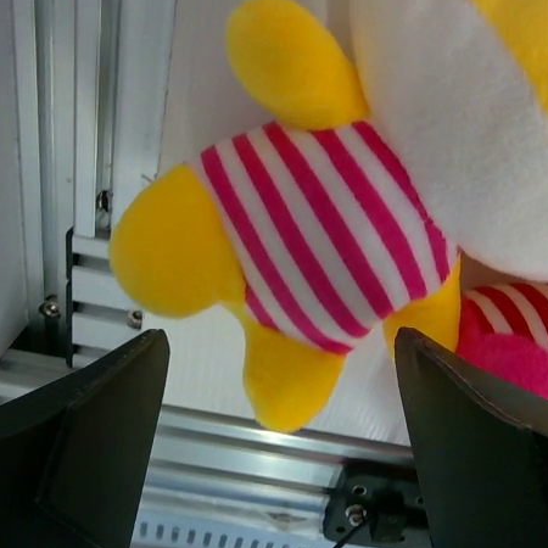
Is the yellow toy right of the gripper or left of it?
Easy: right.
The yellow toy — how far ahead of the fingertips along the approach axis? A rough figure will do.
Still 0.02 m.
